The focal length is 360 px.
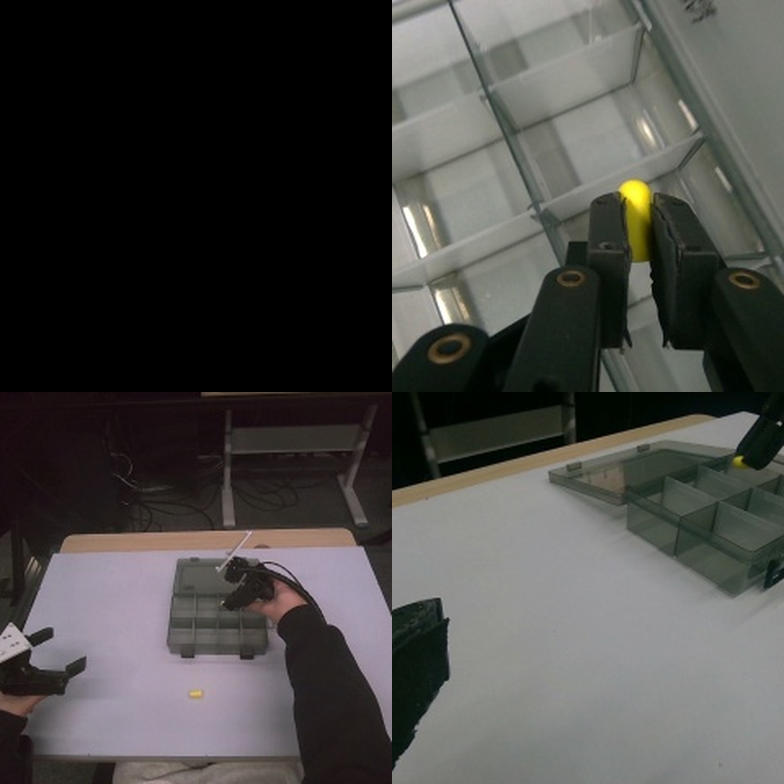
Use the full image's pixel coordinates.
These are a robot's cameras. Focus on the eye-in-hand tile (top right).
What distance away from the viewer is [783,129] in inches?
6.27

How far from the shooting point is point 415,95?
0.574 feet

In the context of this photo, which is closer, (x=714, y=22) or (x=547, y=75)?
(x=547, y=75)

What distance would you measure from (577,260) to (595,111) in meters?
0.107

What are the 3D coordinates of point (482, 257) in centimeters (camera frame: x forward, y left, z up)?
(15.7, 4.6, -2.7)

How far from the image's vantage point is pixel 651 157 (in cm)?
12.3

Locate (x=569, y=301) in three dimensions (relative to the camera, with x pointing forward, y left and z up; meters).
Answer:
(0.061, 0.003, -0.018)

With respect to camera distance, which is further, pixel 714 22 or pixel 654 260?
pixel 714 22

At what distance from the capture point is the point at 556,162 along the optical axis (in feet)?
0.543

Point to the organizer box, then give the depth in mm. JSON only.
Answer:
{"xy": [410, 154], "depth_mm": 147}

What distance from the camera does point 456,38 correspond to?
0.164 metres

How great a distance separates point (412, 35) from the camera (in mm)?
150

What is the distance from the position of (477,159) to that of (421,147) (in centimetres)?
2.6

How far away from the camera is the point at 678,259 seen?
0.070 m

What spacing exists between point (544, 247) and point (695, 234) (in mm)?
94

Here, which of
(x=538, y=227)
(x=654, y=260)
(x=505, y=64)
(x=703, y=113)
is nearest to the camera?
(x=654, y=260)

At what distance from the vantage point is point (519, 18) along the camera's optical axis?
7.18 inches

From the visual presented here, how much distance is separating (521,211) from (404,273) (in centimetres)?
5.4
